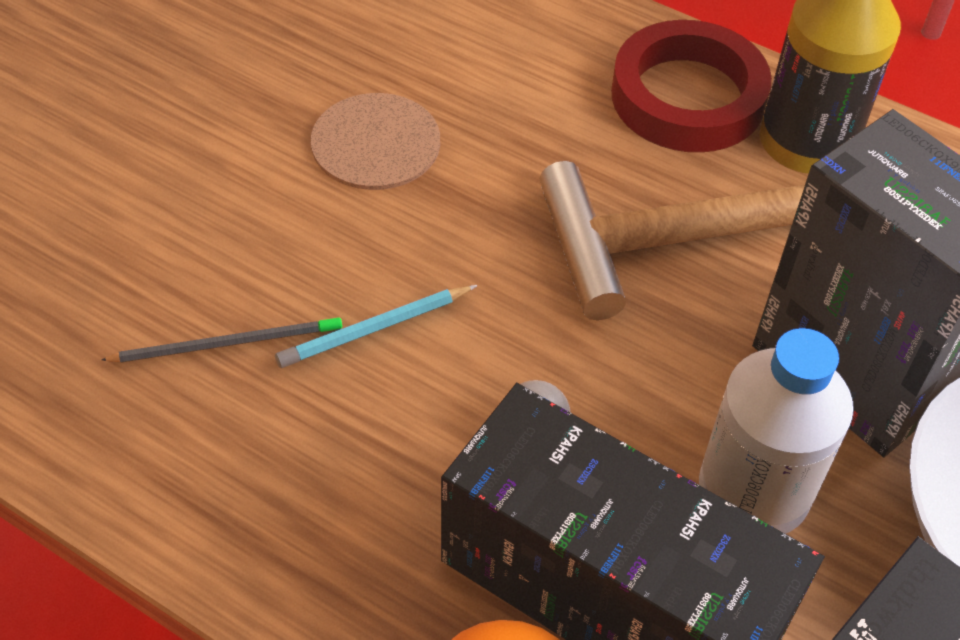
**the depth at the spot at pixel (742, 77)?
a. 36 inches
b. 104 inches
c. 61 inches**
a.

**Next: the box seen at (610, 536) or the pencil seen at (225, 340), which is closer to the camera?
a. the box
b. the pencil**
a.

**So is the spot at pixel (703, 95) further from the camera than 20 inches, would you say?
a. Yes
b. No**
a.

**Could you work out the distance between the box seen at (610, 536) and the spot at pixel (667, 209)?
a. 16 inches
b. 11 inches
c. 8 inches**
b.

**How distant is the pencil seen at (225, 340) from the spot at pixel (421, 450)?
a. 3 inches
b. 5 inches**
b.

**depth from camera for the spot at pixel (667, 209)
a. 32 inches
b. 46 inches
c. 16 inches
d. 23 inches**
a.

